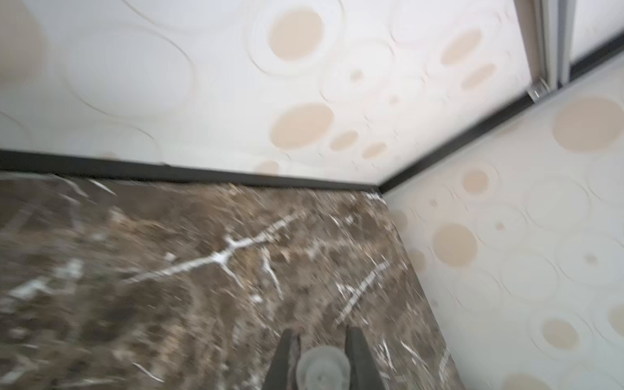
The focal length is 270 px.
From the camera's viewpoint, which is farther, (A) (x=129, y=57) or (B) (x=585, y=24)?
(B) (x=585, y=24)

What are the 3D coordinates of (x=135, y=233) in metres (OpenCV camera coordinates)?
(-0.182, 0.037, 0.288)

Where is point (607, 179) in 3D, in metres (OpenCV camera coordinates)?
(0.569, -0.028, 0.501)

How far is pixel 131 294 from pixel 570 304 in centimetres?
75.8

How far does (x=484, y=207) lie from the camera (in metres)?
0.638

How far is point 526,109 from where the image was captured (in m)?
0.575

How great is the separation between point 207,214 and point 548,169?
675 mm

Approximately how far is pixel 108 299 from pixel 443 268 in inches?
27.35

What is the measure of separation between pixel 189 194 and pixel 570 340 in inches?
29.81

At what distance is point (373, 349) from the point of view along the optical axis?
17.84 inches

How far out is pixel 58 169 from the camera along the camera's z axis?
0.895 feet

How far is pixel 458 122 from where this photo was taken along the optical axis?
23.47 inches

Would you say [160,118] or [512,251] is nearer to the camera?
[160,118]

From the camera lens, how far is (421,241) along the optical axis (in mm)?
736

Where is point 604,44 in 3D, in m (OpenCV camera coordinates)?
(0.560, -0.269, 0.492)

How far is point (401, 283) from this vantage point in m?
0.603

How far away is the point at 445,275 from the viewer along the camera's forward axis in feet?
2.277

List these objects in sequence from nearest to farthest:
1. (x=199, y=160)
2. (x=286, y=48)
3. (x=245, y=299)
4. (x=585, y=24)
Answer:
(x=286, y=48), (x=245, y=299), (x=199, y=160), (x=585, y=24)

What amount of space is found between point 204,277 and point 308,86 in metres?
0.250

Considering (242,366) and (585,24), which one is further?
(585,24)

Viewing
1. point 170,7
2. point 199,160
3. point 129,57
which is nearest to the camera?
point 170,7

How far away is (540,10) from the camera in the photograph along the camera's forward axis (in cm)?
32.0

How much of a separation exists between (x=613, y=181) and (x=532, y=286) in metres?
0.245
